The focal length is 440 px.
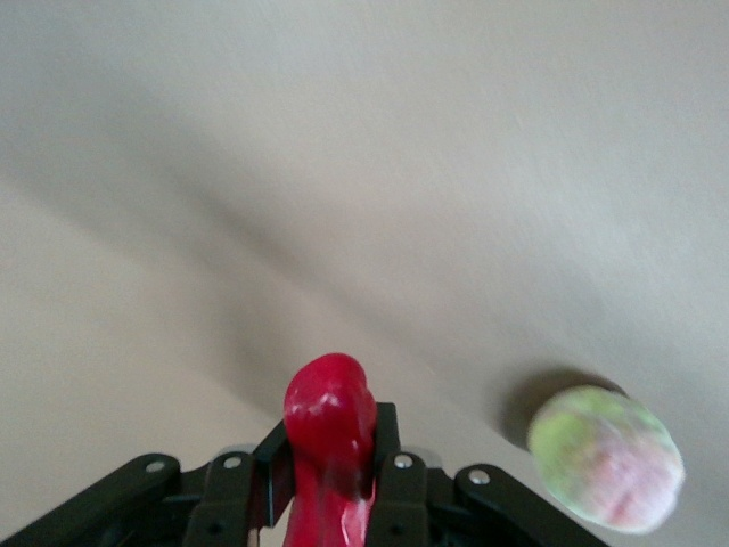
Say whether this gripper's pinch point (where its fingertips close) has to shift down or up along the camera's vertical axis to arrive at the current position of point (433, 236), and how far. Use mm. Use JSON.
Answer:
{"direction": "up", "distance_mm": 86}

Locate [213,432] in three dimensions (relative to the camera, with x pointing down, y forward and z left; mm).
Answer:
(106, 303, 107)

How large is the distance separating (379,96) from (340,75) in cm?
2.2

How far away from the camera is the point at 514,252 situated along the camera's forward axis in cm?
24.9

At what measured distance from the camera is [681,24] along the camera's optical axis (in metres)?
0.21

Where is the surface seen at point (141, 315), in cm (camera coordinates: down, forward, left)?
(2.3, 27.3, 14.0)

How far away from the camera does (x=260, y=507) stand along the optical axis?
91 mm

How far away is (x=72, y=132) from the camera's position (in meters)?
0.23

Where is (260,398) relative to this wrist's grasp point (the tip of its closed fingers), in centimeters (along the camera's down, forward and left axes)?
(1.7, 12.7, 6.1)

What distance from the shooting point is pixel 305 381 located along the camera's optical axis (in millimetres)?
125

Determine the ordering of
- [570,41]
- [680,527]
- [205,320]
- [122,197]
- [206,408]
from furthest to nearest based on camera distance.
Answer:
[680,527] > [206,408] > [205,320] > [122,197] > [570,41]

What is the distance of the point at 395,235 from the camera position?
249mm

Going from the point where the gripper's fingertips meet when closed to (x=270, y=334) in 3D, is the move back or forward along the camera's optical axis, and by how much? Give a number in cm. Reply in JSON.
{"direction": "forward", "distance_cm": 11.0}

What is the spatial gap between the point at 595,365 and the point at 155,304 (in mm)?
274

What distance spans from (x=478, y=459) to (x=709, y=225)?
0.654ft

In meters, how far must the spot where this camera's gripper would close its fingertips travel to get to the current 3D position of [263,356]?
0.13

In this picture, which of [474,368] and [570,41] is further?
[474,368]

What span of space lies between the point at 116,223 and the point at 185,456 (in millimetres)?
169

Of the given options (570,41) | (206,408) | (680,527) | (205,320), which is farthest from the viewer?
(680,527)

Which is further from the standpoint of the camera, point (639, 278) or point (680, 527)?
point (680, 527)

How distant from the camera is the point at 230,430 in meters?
0.30

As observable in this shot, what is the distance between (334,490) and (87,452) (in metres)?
0.28

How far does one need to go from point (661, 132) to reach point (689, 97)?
19 millimetres

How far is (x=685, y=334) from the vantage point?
0.865ft

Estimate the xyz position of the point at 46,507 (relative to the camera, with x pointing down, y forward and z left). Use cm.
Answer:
(17.5, 33.5, 24.6)

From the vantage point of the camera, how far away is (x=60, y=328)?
0.28 metres
